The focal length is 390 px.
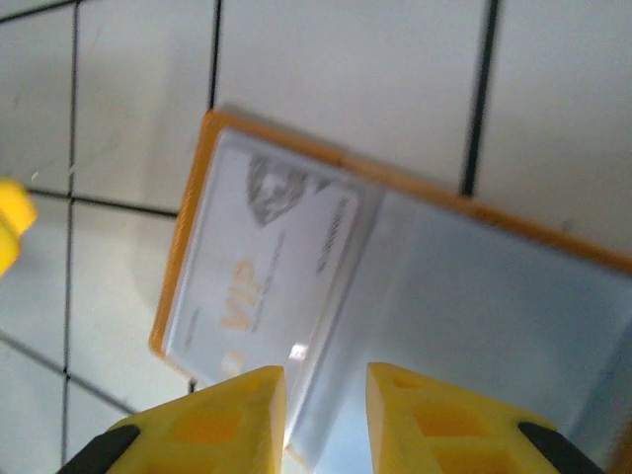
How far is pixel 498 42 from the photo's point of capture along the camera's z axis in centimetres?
10.1

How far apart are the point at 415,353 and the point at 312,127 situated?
7.8 cm

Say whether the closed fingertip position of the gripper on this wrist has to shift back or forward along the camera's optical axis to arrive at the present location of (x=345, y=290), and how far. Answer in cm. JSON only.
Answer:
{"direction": "forward", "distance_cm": 2.7}

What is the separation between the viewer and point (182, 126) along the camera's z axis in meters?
0.162

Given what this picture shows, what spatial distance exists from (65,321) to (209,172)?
5.52 inches

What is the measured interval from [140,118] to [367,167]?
114 millimetres

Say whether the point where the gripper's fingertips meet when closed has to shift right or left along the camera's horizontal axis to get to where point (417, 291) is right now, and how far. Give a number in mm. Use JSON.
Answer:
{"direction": "right", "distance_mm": 26}

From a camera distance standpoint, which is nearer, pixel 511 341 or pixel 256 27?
pixel 511 341

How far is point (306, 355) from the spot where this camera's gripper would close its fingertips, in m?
0.035

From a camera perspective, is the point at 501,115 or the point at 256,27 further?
the point at 256,27

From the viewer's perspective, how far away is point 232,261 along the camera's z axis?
0.141 metres

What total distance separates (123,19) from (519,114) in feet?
0.575

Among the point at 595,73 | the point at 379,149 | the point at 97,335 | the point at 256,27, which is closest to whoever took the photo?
the point at 595,73

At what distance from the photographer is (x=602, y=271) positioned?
0.090 m

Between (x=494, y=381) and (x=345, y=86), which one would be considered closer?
(x=494, y=381)

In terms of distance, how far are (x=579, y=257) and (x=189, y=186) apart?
0.431 feet

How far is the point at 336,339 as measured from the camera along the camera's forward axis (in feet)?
0.400

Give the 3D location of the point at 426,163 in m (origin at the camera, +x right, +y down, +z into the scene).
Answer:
(0.032, -0.022, 0.112)

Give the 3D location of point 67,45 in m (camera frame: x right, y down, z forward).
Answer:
(-0.129, -0.102, 0.201)

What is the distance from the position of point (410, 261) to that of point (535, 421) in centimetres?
5.3

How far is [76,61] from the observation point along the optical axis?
19.8 centimetres

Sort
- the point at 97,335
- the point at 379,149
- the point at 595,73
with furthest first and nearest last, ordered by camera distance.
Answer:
1. the point at 97,335
2. the point at 379,149
3. the point at 595,73

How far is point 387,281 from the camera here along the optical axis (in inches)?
4.45

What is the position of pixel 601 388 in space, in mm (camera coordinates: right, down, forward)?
(66, 34, 90)

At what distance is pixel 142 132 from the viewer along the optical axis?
174 mm

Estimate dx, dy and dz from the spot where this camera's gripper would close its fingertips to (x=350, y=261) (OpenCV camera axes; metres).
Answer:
(0.008, -0.028, 0.025)

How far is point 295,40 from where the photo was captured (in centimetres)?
13.2
